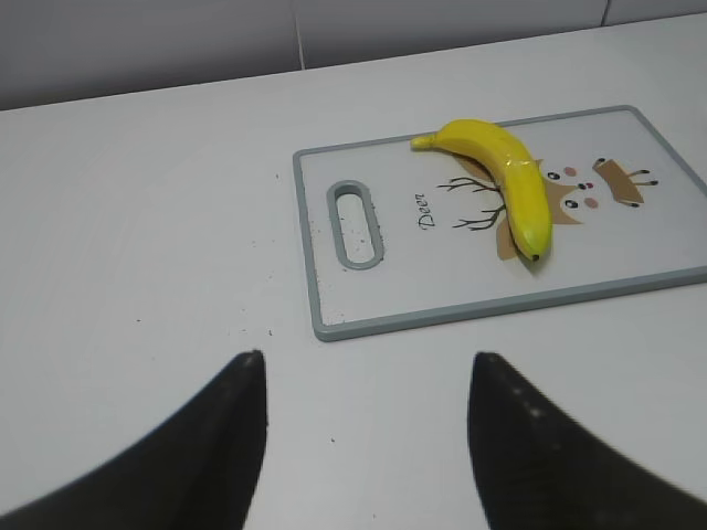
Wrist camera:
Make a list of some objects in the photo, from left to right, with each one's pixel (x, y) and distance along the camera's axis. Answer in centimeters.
- yellow banana: [516, 172]; 48.2 cm
- white cutting board: [630, 216]; 48.3 cm

